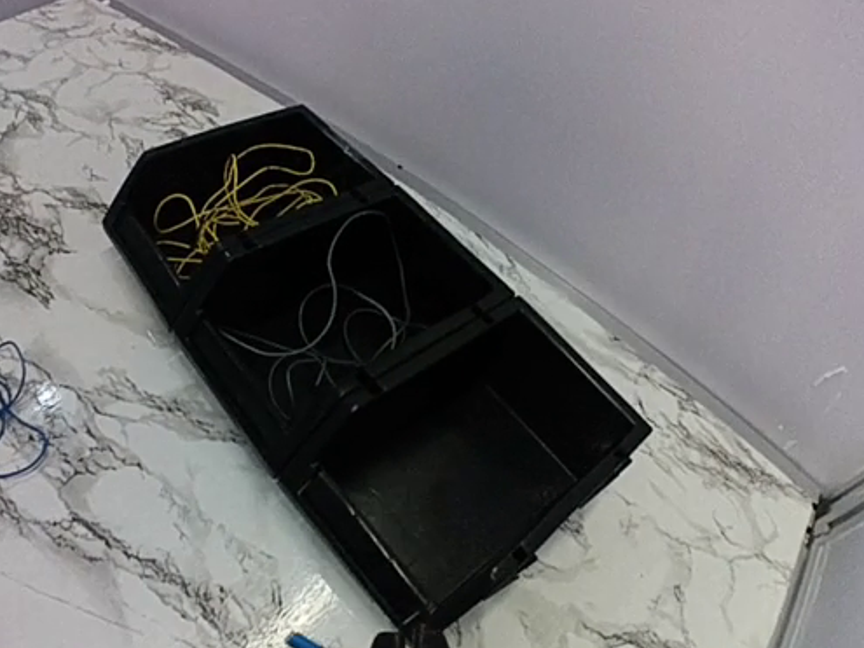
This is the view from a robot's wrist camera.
Operator: What's smaller in real life, the black tray located at [447, 465] or the black three-compartment bin located at [285, 304]?
Robot: the black tray
Operator: in the photo, does the marble have to go down or up to get to the black tray located at [447, 465]?
Robot: up
Operator: Which is it in the photo: is the marble to the left or to the right of the black tray located at [447, 465]?
Robot: left
Operator: From the camera's viewpoint, does the black three-compartment bin located at [285, 304] sit closer or farther than the marble?
Robot: farther
Operator: If the robot picked up the black tray located at [447, 465], which horizontal direction would it need to carry it to reach the black three-compartment bin located at [285, 304]?
Robot: left
Operator: Picture-wise, is the black tray located at [447, 465] up or down from the black three-compartment bin located at [285, 304]?
Robot: down
